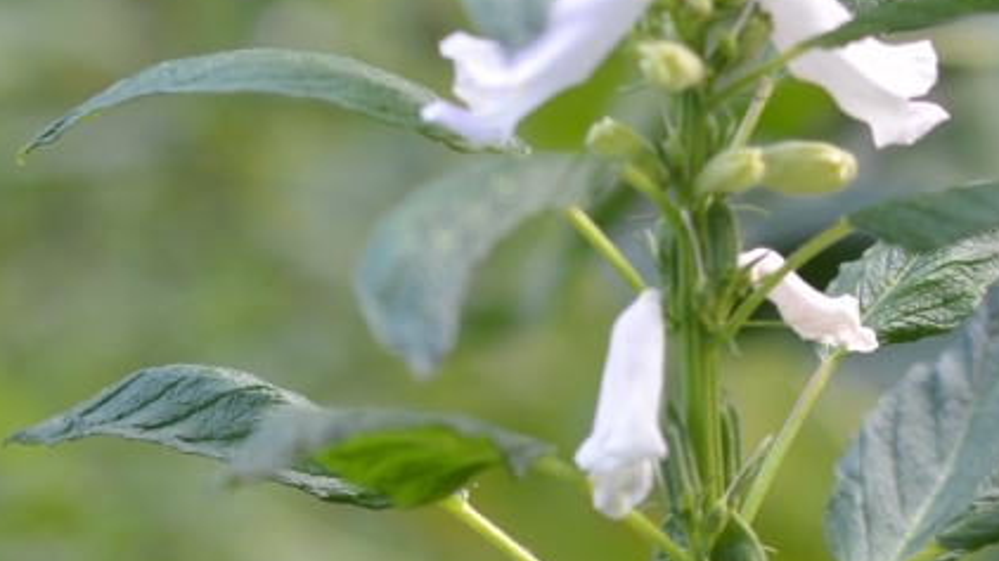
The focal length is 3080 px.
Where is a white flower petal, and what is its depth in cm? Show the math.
Pixel: (628, 410)
Edges: (611, 514), (645, 289)
Size in the image = √((645 − 611)² + (514 − 289)²) = 228 px
Actual size ≈ 2.6 cm
Depth = focal length × actual size / size in the image = 3080 × 2.6 / 228 = 35.1 cm
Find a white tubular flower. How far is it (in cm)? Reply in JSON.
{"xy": [538, 60], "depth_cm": 34.5}
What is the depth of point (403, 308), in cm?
30.4
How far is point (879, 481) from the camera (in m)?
0.431
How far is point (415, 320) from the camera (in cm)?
30.3
